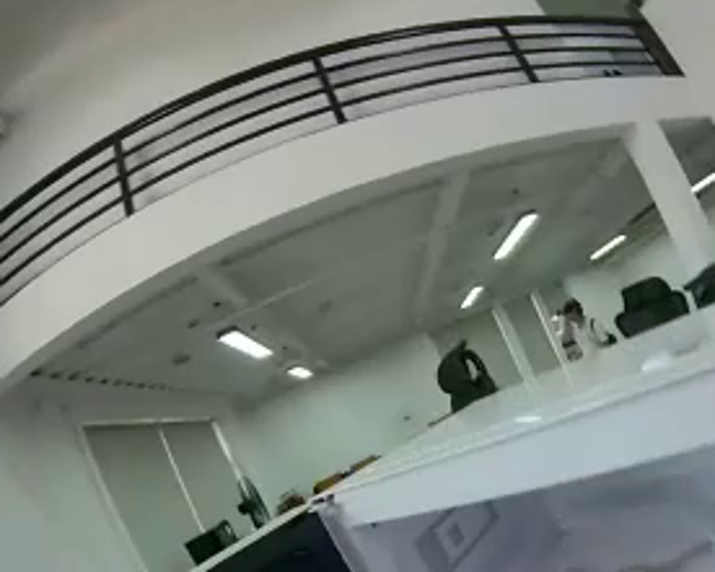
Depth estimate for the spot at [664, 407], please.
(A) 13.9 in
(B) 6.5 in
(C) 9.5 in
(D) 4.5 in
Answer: (D) 4.5 in
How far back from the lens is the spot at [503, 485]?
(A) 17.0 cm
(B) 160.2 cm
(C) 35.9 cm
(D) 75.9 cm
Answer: (A) 17.0 cm
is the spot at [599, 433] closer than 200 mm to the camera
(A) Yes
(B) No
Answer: (A) Yes
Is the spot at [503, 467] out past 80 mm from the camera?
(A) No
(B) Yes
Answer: (B) Yes
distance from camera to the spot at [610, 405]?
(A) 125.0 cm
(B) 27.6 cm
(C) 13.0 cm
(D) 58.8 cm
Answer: (C) 13.0 cm
